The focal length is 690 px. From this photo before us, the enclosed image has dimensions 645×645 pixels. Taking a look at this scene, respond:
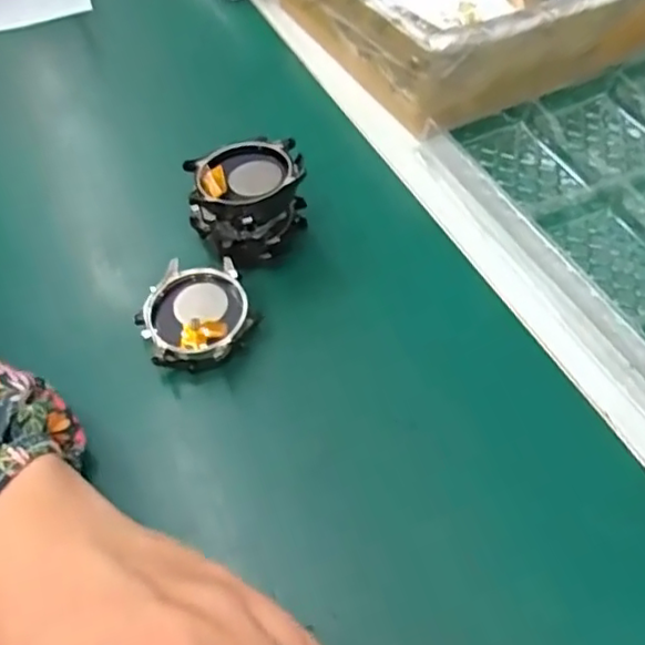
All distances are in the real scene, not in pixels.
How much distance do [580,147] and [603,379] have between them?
14.8cm

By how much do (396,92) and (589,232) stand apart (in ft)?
0.434

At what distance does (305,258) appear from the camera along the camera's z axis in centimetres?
34.1

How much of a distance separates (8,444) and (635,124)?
364 millimetres

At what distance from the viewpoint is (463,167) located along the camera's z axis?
368mm

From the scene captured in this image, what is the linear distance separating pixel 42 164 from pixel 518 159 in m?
0.375

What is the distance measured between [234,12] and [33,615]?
43.1cm

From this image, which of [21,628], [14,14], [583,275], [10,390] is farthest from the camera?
[14,14]

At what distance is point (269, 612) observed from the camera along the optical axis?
0.223 meters

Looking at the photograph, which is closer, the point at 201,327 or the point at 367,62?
the point at 201,327

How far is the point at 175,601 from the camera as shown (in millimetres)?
207

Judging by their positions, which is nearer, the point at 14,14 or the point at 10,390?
the point at 10,390

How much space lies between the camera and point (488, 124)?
0.384m

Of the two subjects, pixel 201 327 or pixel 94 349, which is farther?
pixel 94 349

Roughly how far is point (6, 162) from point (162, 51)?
0.508ft

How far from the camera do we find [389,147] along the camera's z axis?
1.254 feet

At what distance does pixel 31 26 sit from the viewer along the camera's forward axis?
1.616ft

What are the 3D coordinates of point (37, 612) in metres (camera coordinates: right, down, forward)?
(-0.083, 0.083, 0.201)

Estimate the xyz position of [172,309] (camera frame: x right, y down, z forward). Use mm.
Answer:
(-69, -6, 313)

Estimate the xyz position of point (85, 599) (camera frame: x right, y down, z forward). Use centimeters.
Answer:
(-6.9, 8.0, 20.4)

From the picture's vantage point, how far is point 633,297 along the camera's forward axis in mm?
322

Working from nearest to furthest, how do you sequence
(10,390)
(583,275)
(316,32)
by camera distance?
(10,390) → (583,275) → (316,32)

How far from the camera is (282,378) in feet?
1.148
